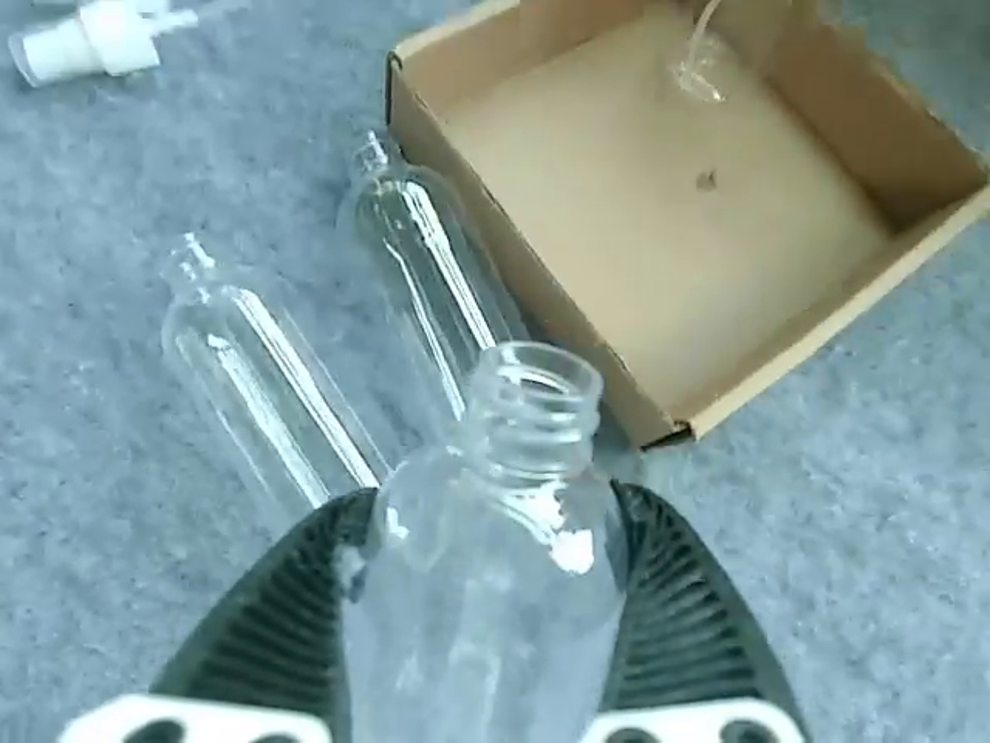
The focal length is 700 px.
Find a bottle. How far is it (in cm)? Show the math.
Location: (534, 525)
Edge pixels: (370, 542), (625, 542)
Apparent size = 625 - 370 = 255 px
Actual size ≈ 4.2 cm
Depth = focal length × actual size / apparent size = 700 × 4.2 / 255 = 11.5 cm
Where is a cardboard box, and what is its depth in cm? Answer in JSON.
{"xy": [686, 240], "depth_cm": 26.3}
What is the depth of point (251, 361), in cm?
22.2
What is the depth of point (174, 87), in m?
0.245
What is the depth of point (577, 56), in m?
0.278
